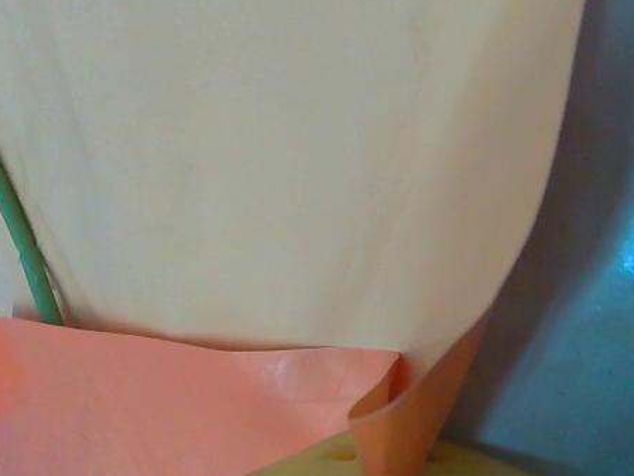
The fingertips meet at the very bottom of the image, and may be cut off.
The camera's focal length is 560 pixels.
Input: In a straight line, how far is the orange paper near column 96, row 430 from the fingertips? I need it in metres. Number only.
Output: 0.110
